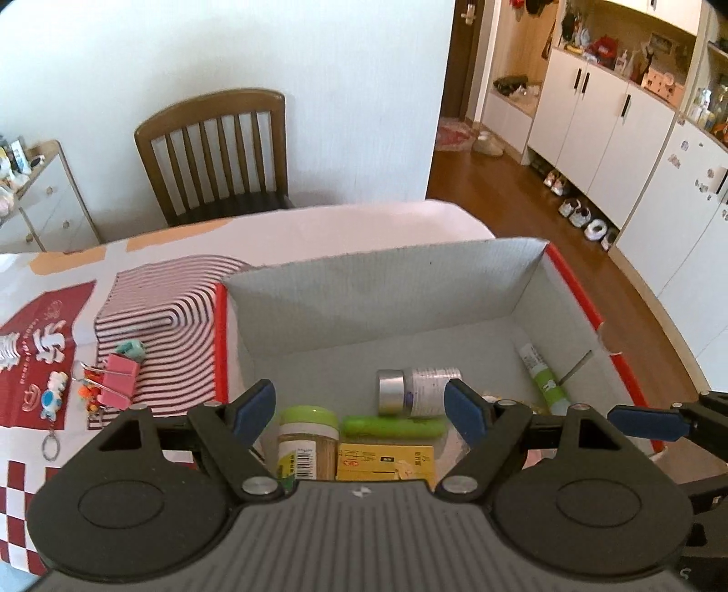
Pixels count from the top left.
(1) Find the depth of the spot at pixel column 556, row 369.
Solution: 0.275 m.
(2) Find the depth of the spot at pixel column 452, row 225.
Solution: 0.445 m.
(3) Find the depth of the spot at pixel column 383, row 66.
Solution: 0.855 m.
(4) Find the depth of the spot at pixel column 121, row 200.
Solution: 0.920 m.
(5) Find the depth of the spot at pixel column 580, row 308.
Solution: 0.235 m.
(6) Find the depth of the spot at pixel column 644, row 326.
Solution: 1.294 m.
